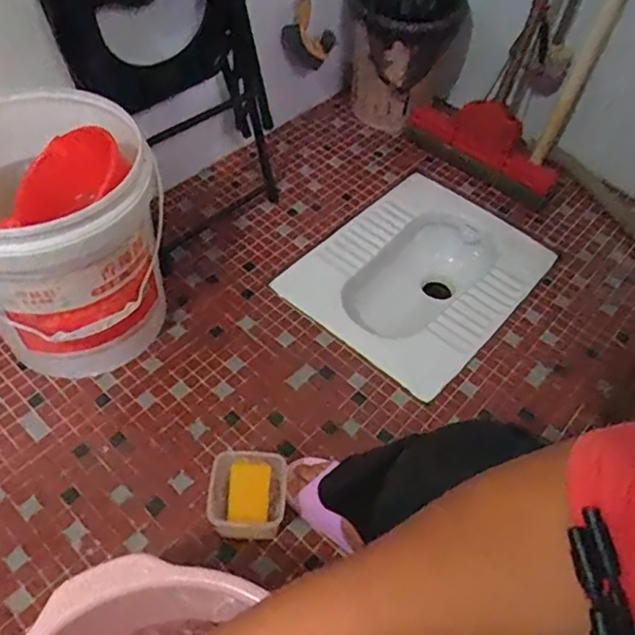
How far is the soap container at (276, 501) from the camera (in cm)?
81.9
